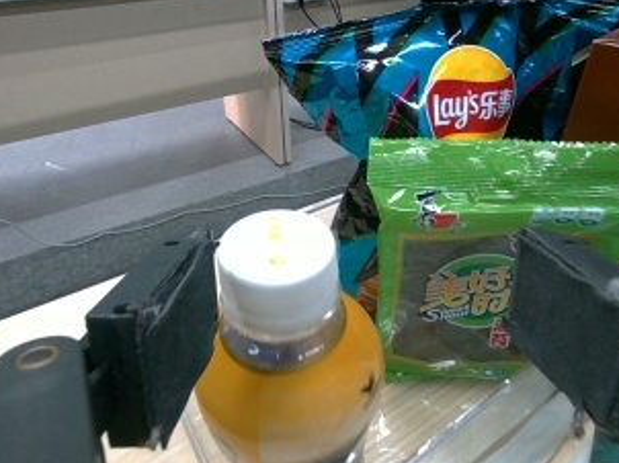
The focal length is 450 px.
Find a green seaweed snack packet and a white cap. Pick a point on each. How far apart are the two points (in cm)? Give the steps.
Green seaweed snack packet: at (462, 193), depth ≈ 18.5 cm
White cap: at (277, 271), depth ≈ 10.3 cm
Gap across the image ≈ 7.1 cm
Depth gap = 18.5 - 10.3 = 8.2 cm
Distance = √(gap across the image² + depth gap²) = √(7.1² + 8.2²) = 10.8 cm
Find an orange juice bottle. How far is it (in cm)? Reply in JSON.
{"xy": [285, 392], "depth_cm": 11.5}
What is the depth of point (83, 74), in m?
1.218
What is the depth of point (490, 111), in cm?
21.3
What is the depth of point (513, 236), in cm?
19.2
